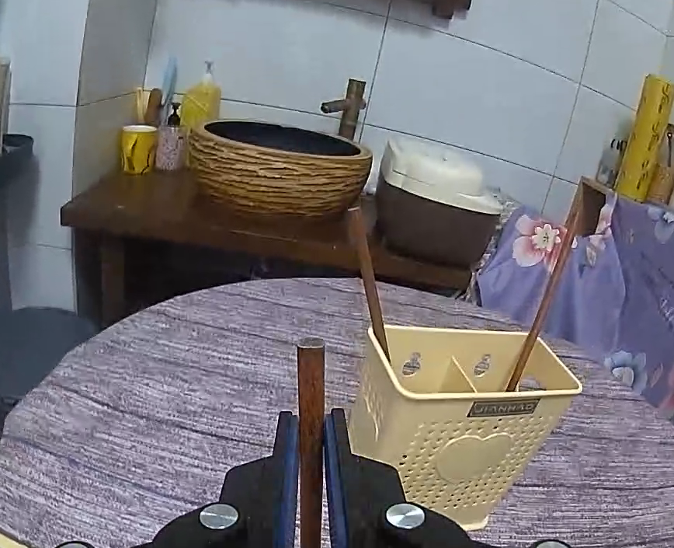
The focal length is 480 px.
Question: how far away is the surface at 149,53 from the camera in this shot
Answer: 42.6 in.

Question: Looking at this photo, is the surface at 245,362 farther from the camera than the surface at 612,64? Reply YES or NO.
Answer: NO.

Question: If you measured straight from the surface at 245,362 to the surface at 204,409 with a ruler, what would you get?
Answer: 3.3 in.

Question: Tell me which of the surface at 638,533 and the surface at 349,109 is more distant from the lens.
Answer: The surface at 349,109.

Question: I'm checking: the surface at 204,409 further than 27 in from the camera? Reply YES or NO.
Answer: NO.

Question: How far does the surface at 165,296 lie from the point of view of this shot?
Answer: 42.8 in.

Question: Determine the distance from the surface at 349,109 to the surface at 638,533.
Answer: 40.8 in.

